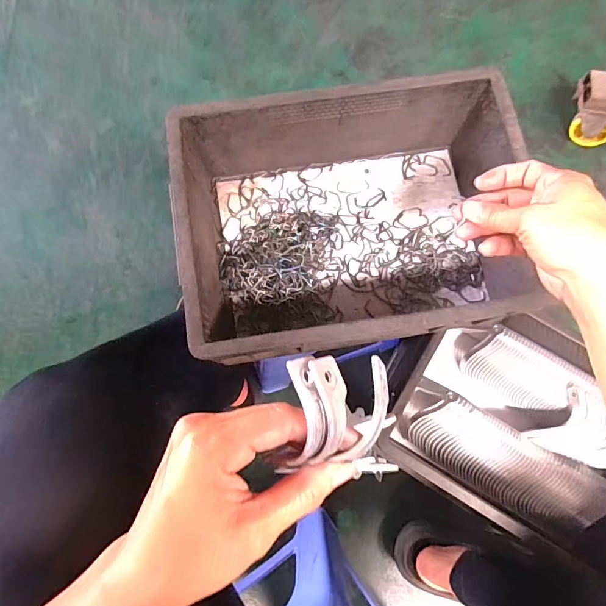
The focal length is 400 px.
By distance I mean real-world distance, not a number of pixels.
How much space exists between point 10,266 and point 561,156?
1.091 meters

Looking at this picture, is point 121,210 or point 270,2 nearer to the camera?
point 121,210

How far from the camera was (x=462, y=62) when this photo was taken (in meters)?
0.863

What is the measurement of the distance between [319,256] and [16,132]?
0.722 metres

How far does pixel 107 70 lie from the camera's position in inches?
32.16

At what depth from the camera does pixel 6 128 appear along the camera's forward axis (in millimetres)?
790

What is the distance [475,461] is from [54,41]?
1110 millimetres

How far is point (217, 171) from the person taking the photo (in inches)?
18.52

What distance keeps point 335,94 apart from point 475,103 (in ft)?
0.529

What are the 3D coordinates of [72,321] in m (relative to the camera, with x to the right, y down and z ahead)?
(-0.418, 0.034, 0.728)

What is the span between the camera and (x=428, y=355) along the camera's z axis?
486 millimetres

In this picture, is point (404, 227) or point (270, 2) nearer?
point (404, 227)

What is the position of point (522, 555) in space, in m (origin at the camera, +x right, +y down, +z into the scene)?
(0.291, 0.335, 0.532)

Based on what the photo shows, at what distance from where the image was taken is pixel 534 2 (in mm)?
896

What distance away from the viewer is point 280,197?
1.609ft

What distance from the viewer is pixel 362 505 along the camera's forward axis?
0.667 meters

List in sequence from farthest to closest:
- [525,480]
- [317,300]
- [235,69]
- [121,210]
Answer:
[235,69] > [121,210] > [525,480] > [317,300]

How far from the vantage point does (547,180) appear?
280mm

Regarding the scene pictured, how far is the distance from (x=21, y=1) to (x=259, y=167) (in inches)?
31.86

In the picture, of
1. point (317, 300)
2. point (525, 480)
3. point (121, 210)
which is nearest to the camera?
point (317, 300)

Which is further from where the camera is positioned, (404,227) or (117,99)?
(117,99)

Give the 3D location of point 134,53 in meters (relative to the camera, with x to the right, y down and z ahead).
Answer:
(-0.348, -0.515, 0.828)

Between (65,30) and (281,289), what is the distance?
0.837 meters
